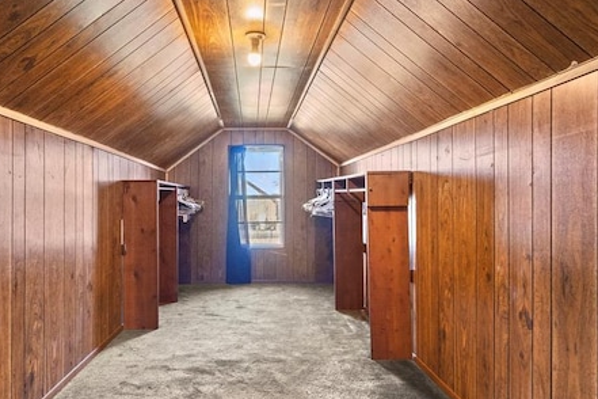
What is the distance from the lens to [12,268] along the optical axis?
2204mm

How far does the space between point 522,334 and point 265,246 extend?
4.99 m

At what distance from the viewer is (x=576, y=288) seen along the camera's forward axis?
1.72m

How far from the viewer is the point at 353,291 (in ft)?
16.6

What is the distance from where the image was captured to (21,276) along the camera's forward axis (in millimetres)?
2289

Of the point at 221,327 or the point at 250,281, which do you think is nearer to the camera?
the point at 221,327

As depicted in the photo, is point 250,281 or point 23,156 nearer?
point 23,156

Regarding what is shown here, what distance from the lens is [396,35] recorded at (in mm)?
2389

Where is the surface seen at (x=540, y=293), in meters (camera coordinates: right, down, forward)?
(0.99, 0.39, 1.95)

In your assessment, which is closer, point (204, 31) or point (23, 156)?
point (23, 156)

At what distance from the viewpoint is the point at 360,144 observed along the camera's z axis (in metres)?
5.03

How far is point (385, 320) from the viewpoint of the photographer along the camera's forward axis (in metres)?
3.54

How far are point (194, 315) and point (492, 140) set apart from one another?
11.5 feet

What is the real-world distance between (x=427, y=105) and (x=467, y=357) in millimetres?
1515

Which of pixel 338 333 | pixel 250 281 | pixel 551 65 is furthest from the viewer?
pixel 250 281

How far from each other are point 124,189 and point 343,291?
2556 millimetres

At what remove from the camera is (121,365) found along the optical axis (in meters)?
3.21

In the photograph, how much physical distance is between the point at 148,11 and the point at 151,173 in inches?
144

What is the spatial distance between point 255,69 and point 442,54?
179cm

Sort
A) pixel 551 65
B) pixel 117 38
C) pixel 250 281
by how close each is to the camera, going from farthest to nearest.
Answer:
pixel 250 281 → pixel 117 38 → pixel 551 65

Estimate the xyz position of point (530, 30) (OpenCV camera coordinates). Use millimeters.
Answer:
(826, -603, 1729)

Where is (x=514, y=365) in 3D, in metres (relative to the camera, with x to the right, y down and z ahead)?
(0.97, 0.75, 2.12)

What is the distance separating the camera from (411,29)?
224cm
